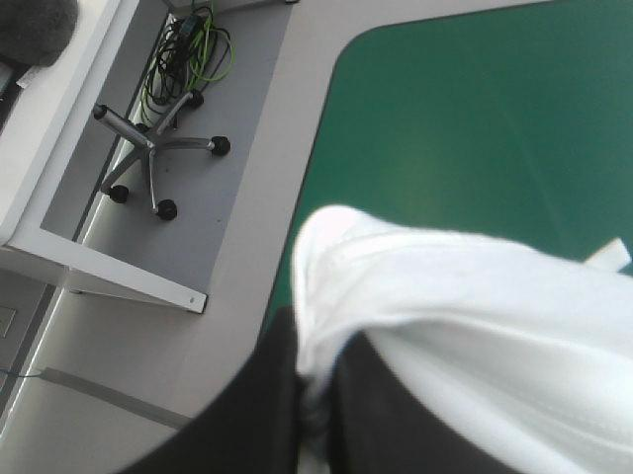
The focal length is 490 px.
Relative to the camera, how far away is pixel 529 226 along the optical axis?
24.9cm

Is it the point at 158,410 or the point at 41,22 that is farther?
the point at 158,410

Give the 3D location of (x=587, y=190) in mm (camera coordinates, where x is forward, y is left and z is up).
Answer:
(244, -136, 11)

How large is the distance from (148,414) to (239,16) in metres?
1.204

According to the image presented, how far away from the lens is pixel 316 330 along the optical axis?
0.343ft

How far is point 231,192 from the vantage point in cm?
126.8

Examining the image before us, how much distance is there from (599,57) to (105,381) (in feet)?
4.079

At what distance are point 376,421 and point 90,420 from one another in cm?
131.5

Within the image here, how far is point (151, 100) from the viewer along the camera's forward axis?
5.357ft

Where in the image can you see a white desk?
[100, 268]

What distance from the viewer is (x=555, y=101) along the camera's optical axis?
0.900 ft

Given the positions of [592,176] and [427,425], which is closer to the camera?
[427,425]

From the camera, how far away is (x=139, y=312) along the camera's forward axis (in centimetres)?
124.1

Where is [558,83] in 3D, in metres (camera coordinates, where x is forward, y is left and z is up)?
(0.278, -0.138, 0.073)

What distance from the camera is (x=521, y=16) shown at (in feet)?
1.021

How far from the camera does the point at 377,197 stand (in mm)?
298

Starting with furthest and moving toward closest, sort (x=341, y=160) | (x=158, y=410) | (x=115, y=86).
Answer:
(x=115, y=86)
(x=158, y=410)
(x=341, y=160)

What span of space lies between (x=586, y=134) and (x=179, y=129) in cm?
135.8
